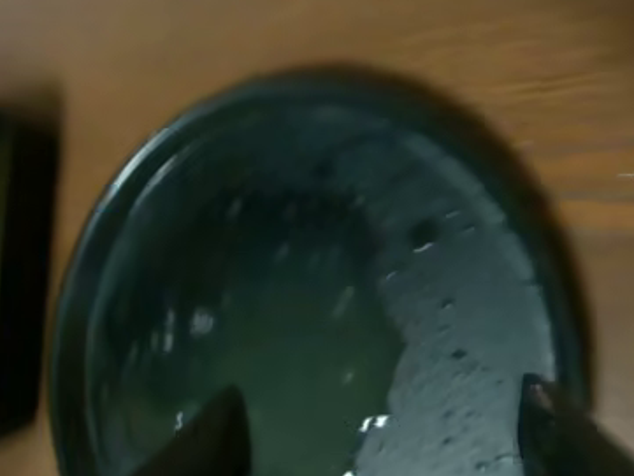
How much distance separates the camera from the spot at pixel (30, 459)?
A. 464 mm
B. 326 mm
A
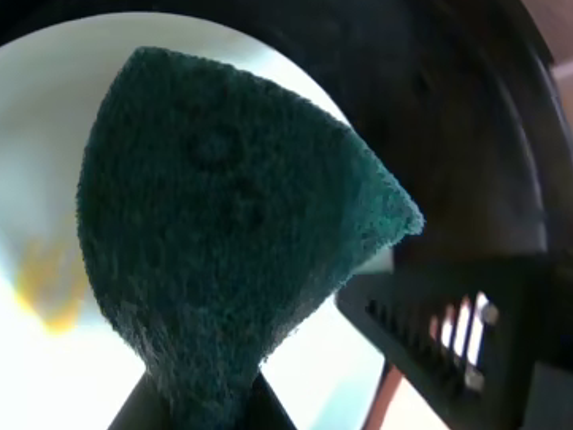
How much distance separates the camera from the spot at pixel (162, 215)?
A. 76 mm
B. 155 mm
A
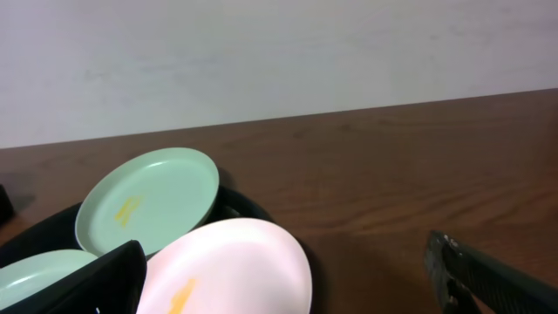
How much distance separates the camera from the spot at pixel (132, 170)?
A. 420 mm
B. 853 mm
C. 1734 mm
A
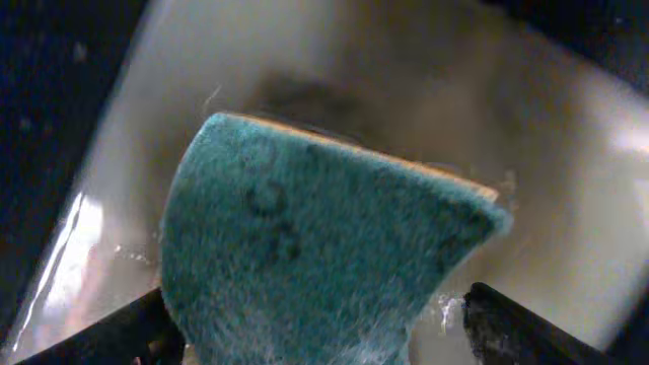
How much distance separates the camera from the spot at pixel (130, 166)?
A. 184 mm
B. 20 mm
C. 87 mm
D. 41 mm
C
